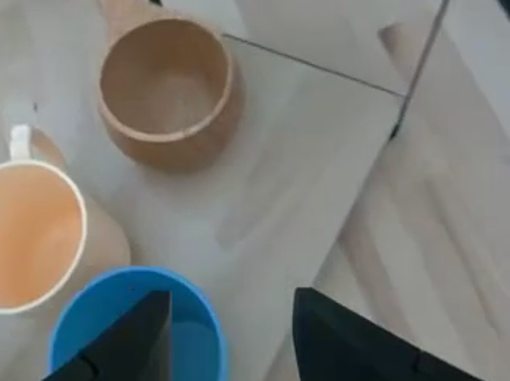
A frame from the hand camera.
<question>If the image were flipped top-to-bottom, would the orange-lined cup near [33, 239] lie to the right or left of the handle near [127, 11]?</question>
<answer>left</answer>
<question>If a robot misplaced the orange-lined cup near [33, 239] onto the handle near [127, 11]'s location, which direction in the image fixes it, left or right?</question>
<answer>left</answer>
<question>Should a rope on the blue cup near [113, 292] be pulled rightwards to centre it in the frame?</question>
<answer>yes</answer>
